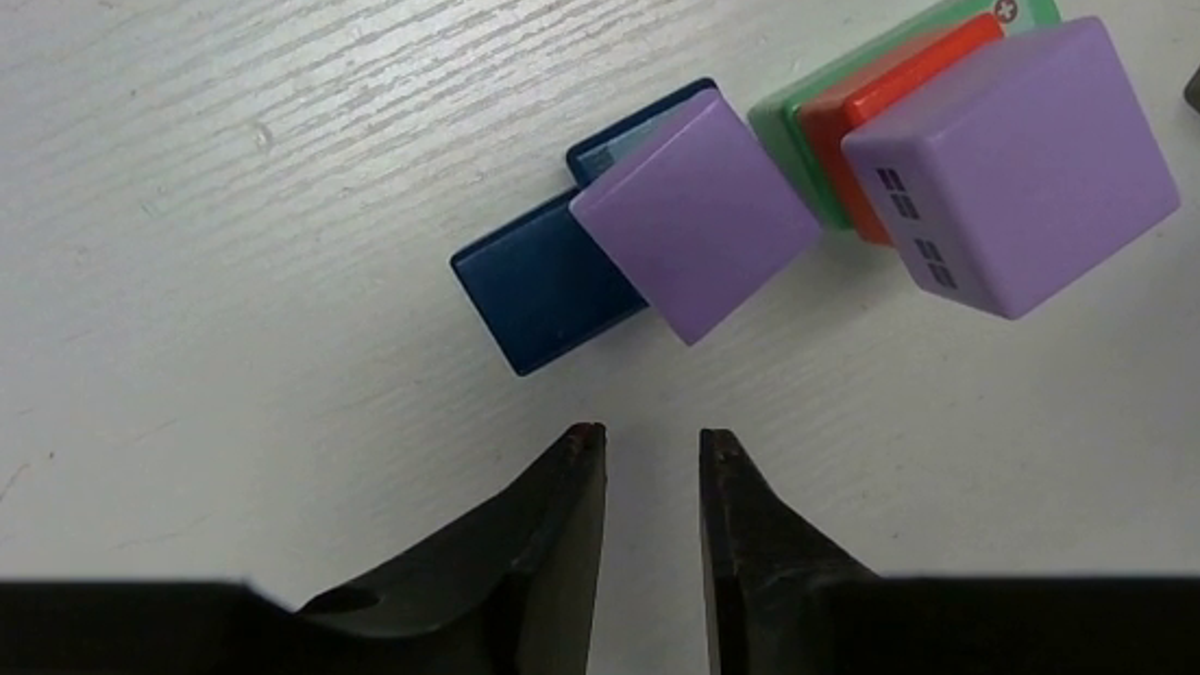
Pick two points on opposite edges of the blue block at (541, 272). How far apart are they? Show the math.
True size ≈ 2.9 cm
Edges: (511, 223), (583, 342)
Size in pixels = √((583 - 511)² + (342 - 223)²) = 139 px
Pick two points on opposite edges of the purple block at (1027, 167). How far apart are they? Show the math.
True size ≈ 3.8 cm
Edges: (892, 241), (1139, 107)
Size in pixels = √((1139 - 892)² + (241 - 107)²) = 281 px
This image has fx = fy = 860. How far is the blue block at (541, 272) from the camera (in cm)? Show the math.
Depth = focal length · true size / size in pixels = 860 · 2.9 / 139 = 17.9 cm
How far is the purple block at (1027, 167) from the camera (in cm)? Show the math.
Depth = focal length · true size / size in pixels = 860 · 3.8 / 281 = 11.6 cm
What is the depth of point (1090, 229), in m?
0.114
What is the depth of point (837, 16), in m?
0.192
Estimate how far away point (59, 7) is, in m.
0.166
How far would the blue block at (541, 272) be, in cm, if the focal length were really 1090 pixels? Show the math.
Depth = focal length · true size / size in pixels = 1090 · 2.9 / 139 = 22.7 cm
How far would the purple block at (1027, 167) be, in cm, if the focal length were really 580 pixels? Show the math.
Depth = focal length · true size / size in pixels = 580 · 3.8 / 281 = 7.8 cm
